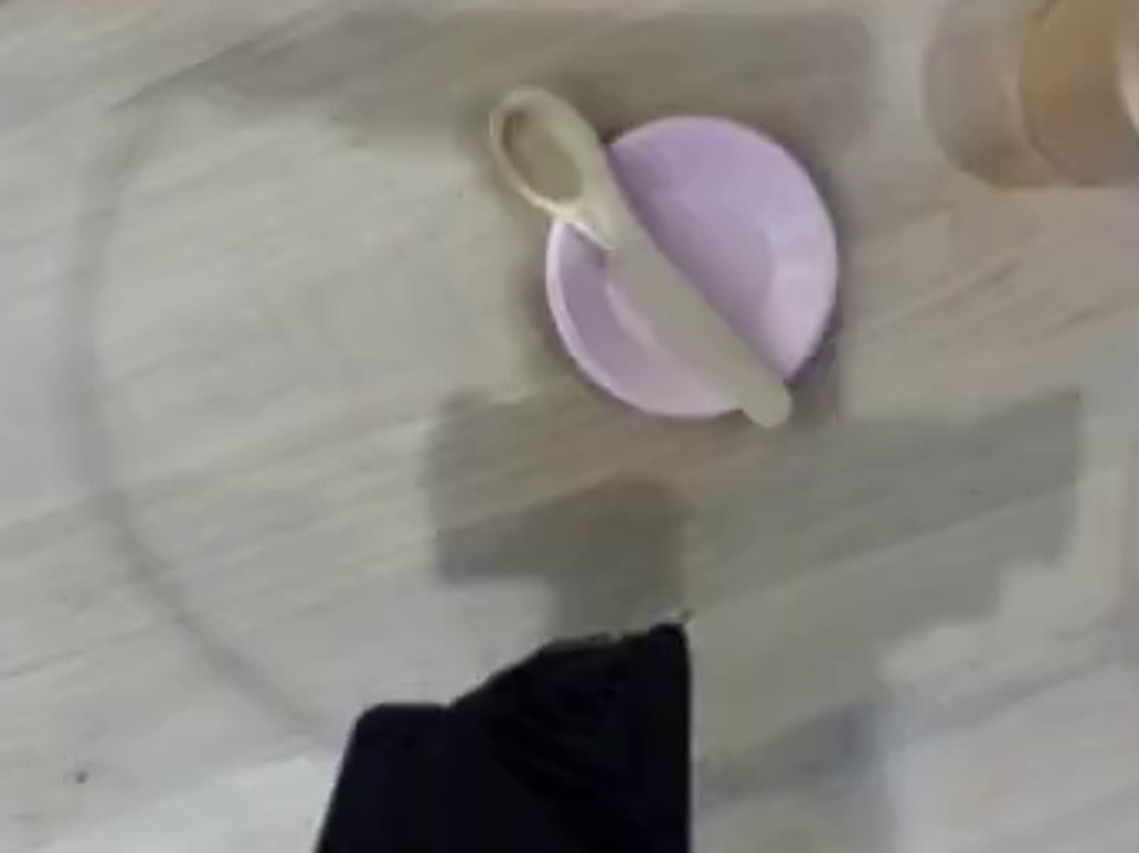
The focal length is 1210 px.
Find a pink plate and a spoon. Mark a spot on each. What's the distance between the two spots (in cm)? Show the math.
Pink plate: pixel (721, 191), depth ≈ 32.6 cm
Spoon: pixel (551, 158), depth ≈ 31.1 cm
Difference in the image plane ≈ 4.4 cm
Depth difference = 32.6 - 31.1 = 1.5 cm
Distance = √(difference in the image plane² + depth difference²) = √(4.4² + 1.5²) = 4.6 cm
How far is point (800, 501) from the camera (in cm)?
36.1
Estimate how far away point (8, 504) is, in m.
0.332
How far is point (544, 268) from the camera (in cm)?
33.2
